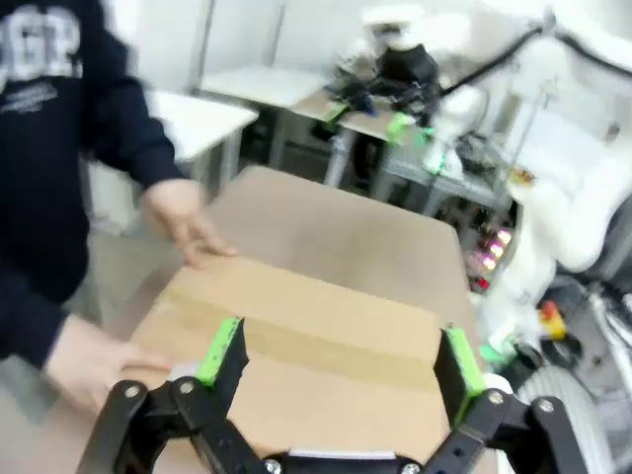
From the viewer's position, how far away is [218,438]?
83 mm

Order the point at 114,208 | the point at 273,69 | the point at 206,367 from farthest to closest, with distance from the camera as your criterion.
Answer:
the point at 273,69 → the point at 114,208 → the point at 206,367

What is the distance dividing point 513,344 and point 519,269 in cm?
19.2

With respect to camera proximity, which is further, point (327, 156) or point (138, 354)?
point (327, 156)

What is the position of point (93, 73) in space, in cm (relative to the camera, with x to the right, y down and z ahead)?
(-32.5, -24.6, 40.9)

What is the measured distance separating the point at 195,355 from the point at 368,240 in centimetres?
52.3

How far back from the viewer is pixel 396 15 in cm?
42.1

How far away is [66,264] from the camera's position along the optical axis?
0.481 meters

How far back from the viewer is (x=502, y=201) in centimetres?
177.3

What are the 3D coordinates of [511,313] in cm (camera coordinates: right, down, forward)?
(45.0, 16.4, 73.4)

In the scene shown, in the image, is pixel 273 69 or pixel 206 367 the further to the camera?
pixel 273 69

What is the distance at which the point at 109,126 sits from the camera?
0.446 metres

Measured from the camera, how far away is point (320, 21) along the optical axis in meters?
2.728

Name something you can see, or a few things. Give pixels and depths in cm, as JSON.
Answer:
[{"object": "box", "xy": [305, 355], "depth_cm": 38.2}]

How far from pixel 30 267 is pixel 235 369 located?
462 mm

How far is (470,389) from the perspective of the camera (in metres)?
0.104

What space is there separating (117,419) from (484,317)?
2.809 ft

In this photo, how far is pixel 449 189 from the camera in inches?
66.08
